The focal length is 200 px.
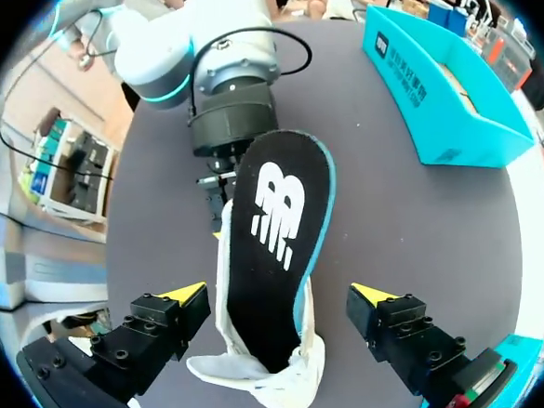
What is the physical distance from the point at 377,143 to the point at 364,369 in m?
0.35

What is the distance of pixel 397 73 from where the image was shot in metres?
0.24

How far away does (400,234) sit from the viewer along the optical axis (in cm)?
22.9

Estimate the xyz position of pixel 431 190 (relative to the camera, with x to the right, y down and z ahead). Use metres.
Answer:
(0.251, -0.027, 0.235)

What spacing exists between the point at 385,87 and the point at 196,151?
1.269ft

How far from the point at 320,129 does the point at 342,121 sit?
0.144 feet

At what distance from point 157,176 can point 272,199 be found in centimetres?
32.1

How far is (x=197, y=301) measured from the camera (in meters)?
0.09

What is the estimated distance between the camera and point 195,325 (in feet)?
0.28

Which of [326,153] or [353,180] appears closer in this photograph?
[326,153]

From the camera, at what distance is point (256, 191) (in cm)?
11.5

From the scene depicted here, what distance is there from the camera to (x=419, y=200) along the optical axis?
23.5 centimetres

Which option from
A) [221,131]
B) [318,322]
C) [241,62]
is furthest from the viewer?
[318,322]

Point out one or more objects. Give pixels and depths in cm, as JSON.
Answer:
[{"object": "insole", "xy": [275, 219], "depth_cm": 11.1}]

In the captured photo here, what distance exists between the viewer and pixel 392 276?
0.709 feet

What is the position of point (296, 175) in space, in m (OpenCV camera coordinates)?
(0.012, -0.015, 0.100)

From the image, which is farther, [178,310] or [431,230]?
[431,230]

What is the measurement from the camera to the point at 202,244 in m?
0.28
